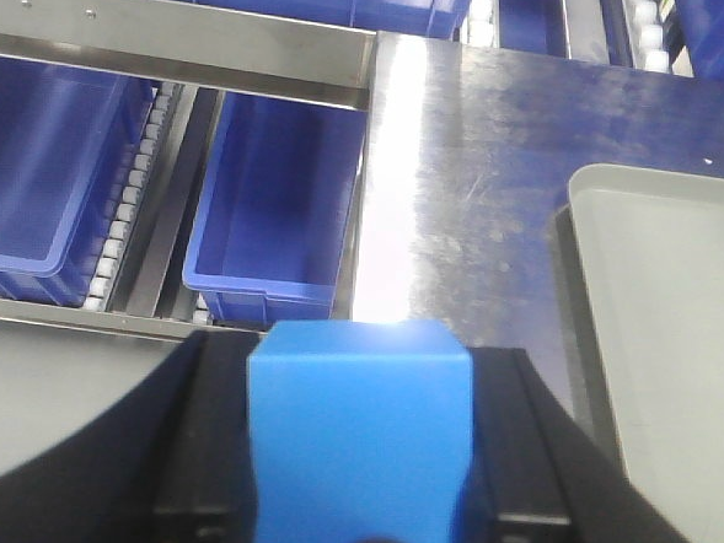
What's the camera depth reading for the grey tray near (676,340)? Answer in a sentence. From the lens, the grey tray near (676,340) is about 35.5 cm away.
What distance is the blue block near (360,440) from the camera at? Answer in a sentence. The estimated depth of the blue block near (360,440) from the camera is 8.9 cm.
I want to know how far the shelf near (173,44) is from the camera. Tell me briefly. The depth at the shelf near (173,44) is 53.9 cm.
